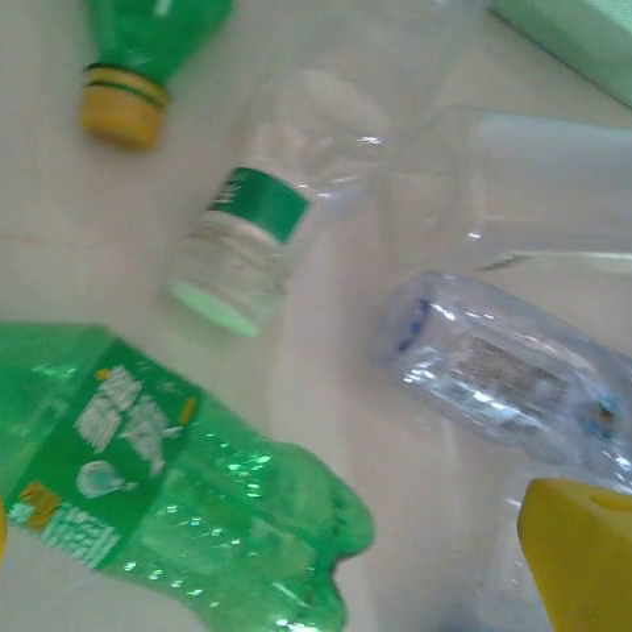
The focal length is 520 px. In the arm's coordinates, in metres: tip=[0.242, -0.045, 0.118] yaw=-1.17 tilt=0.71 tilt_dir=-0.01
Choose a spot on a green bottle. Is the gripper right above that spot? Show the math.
Green bottle: pixel (134, 475)
Where the gripper would land: (203, 480)
Offset right in the image ~ -0.018 m
Offset up in the image ~ 0.002 m
Image right, in the arm's axes = (cos(yaw), sin(yaw)) = (cos(-1.17), sin(-1.17)) = (0.390, -0.921)
Image up, in the arm's axes = (-sin(yaw), cos(yaw)) = (0.921, 0.390)
Move = offset right * image right + offset up * image up = -0.018 * (0.390, -0.921) + 0.002 * (0.921, 0.390) = (-0.005, 0.017) m
Target = tip + move = (0.242, -0.045) + (-0.005, 0.017) = (0.237, -0.028) m
Length of the move = sqrt((-0.005)**2 + 0.017**2) = 0.018 m
Lined up (within 0.02 m)? 0.018 < 0.02, so yes
